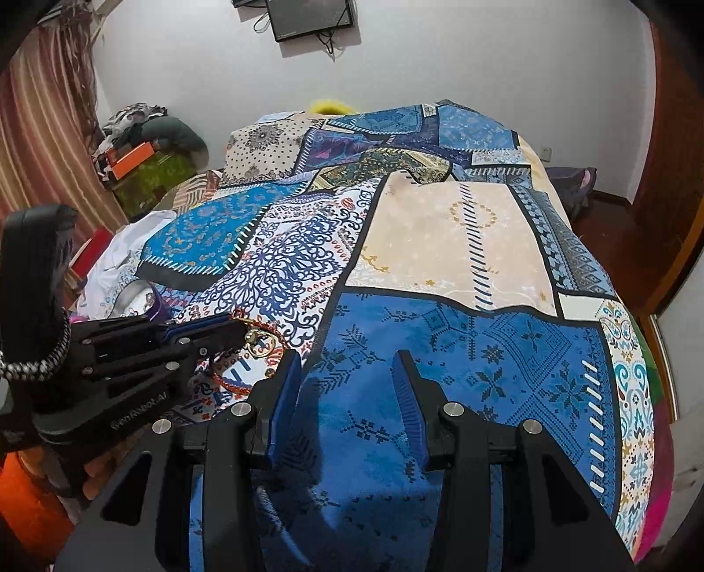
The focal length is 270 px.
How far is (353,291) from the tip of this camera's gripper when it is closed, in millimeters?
69

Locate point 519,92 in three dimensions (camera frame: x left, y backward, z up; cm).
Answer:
(-92.0, -90.1, 103.7)

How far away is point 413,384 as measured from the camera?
0.091 meters

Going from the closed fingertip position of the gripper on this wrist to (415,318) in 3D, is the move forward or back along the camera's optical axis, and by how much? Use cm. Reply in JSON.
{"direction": "forward", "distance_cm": 3.1}

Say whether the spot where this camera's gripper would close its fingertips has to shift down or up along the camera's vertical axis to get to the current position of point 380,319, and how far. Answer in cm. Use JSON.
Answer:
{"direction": "up", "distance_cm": 1.9}

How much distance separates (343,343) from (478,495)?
0.120 m

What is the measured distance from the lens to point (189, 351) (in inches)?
5.13

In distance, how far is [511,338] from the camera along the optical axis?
14.3cm

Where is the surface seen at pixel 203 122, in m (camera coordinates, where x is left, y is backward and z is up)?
(0.900, -1.331, 1.081)

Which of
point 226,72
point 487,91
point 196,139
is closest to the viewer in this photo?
point 487,91

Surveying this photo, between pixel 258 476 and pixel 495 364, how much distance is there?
13.2 centimetres

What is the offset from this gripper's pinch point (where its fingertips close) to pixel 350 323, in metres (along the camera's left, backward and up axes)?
(-0.004, -0.039, 0.017)

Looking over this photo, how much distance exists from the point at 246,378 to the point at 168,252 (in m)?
0.295

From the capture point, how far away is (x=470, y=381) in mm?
127

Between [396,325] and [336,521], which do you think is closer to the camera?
[336,521]

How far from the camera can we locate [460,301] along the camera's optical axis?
6.83 inches

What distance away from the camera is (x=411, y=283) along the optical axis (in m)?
0.189

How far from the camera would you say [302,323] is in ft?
0.578

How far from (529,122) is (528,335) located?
62.08 inches

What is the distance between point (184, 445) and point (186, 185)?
1276 mm

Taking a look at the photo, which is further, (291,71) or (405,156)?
(291,71)

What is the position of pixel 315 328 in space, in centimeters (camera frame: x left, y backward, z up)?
(1.8, -17.1, -2.4)

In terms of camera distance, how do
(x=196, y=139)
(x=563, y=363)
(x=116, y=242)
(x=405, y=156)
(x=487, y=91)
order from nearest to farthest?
(x=563, y=363) → (x=405, y=156) → (x=116, y=242) → (x=487, y=91) → (x=196, y=139)

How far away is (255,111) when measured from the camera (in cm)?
127.6

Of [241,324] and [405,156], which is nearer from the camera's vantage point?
[241,324]

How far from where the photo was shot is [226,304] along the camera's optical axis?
20.1cm

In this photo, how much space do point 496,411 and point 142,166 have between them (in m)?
1.767
